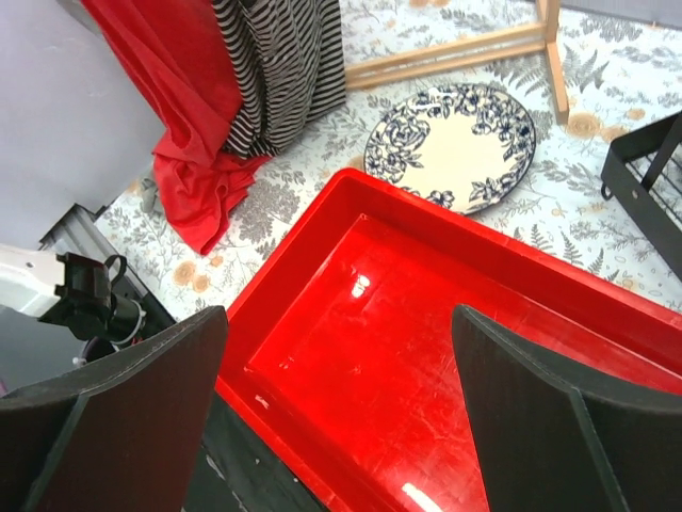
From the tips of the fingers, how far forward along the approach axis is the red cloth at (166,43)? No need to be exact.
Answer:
15 in
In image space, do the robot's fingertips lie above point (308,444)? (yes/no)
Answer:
yes
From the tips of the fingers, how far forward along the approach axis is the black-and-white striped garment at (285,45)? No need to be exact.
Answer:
16 in
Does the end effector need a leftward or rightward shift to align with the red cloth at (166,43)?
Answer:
left
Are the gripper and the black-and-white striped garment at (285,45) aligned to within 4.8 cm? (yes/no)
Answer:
no
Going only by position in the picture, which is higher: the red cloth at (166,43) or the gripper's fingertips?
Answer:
the red cloth at (166,43)
